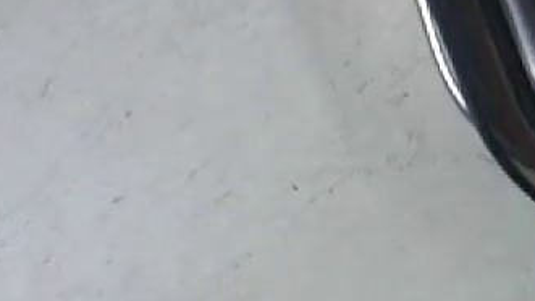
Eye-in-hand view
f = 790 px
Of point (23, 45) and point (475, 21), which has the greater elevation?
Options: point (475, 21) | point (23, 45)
point (475, 21)

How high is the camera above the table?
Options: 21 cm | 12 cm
21 cm

